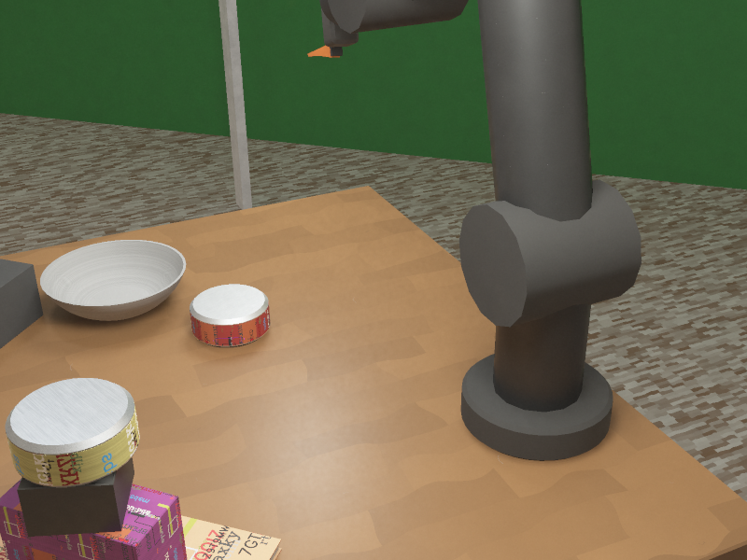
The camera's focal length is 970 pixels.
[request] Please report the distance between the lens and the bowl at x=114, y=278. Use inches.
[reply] 45.3 inches
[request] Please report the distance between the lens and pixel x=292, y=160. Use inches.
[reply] 160.9 inches
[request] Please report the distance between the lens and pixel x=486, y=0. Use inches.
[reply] 29.9 inches
